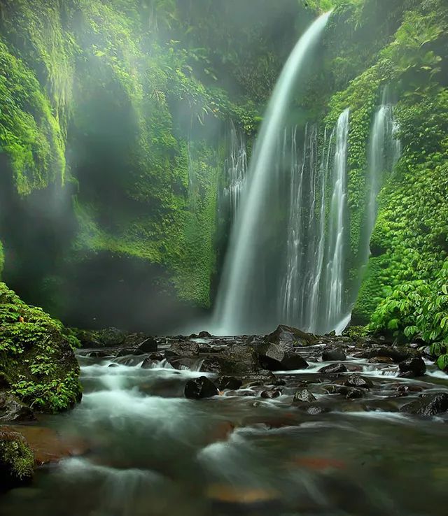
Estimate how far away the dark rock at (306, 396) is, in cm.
501.6
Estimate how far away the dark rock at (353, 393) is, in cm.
520.7
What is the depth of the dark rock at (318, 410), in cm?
463.3
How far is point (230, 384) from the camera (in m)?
5.770
